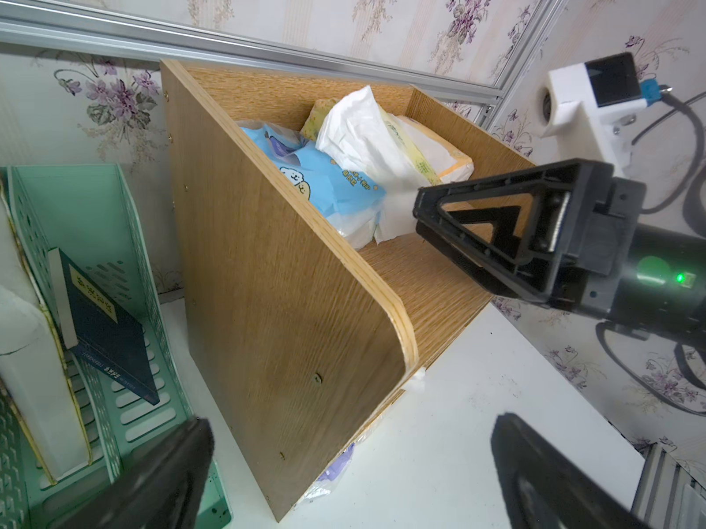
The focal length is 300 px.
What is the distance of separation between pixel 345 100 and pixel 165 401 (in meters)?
0.445

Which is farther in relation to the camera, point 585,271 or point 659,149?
point 659,149

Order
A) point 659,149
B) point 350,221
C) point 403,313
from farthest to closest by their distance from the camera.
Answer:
point 659,149 > point 350,221 > point 403,313

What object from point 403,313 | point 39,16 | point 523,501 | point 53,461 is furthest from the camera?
point 53,461

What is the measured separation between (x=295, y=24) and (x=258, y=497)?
1.929 ft

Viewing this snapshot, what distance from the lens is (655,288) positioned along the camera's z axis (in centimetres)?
15.0

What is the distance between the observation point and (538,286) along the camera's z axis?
147 millimetres

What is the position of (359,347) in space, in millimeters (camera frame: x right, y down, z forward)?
(3, 37, 142)

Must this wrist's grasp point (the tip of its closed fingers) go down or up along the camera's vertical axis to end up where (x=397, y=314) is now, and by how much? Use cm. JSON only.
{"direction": "up", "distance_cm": 3.0}

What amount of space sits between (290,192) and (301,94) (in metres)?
0.189

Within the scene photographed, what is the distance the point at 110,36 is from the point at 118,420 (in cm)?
42.2

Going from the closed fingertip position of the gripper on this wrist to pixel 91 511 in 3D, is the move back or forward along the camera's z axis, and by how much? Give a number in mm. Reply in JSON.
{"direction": "back", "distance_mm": 36}

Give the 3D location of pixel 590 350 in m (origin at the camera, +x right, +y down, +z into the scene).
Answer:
(0.585, 0.199, 0.729)

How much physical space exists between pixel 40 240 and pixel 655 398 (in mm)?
1090

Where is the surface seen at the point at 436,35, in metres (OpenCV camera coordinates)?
(0.152, -0.394, 0.536)

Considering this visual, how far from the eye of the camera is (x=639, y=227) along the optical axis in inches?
5.88

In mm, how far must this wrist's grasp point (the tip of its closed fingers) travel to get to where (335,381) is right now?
74

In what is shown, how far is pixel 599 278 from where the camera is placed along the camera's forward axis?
13.8 cm

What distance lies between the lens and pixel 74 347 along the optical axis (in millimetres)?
273

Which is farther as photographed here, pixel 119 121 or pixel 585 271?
pixel 119 121

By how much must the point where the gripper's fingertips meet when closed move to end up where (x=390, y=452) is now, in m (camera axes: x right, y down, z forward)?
(0.059, 0.234, 0.383)

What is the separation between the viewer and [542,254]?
0.143 meters

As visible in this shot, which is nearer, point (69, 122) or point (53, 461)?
point (53, 461)

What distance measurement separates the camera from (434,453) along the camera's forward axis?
0.499 meters

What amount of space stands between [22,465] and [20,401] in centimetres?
18.6

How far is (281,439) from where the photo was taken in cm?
27.1

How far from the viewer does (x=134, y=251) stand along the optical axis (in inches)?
15.61
